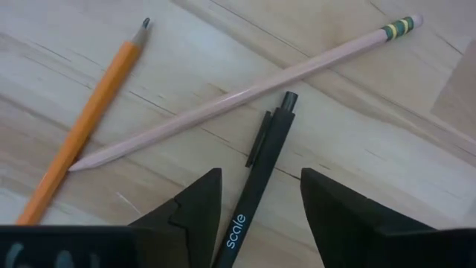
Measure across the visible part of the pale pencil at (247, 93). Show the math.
True size ≈ 18.9 cm
Edge pixels: (70, 171), (422, 18)
Apparent size = √((422 − 70)² + (171 − 18)²) = 384 px
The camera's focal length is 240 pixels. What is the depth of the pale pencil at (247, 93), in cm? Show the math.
Distance from the camera = focal length × true size ÷ apparent size = 240 × 18.9 ÷ 384 = 11.8 cm
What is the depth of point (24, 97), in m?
0.112
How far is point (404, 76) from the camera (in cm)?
12.4
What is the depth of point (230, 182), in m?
0.123
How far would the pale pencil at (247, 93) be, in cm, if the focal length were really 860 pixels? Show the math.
Distance from the camera = focal length × true size ÷ apparent size = 860 × 18.9 ÷ 384 = 42.3 cm
